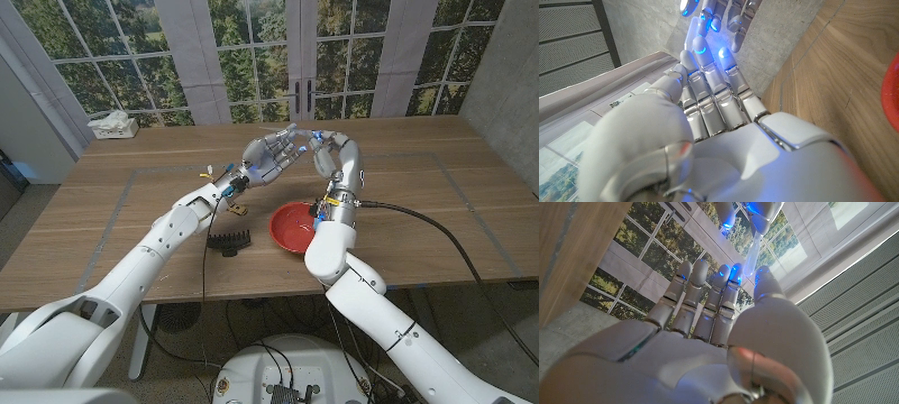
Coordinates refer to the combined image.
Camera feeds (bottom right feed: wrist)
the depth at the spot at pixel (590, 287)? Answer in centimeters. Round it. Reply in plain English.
From where the picture was taken, the spot at pixel (590, 287) is about 64 cm away.
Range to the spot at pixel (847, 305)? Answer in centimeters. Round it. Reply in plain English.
From where the picture was taken, the spot at pixel (847, 305) is about 117 cm away.
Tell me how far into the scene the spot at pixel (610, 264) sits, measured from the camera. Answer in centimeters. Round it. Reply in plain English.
In this image, the depth of the spot at pixel (610, 264) is roughly 59 cm.
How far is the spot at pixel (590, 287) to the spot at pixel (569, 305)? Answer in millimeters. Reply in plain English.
The estimated distance from the spot at pixel (569, 305) to the spot at pixel (590, 287) is 107 mm.
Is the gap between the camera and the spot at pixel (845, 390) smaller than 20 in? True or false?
False.
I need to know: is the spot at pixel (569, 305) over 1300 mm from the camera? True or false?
False.
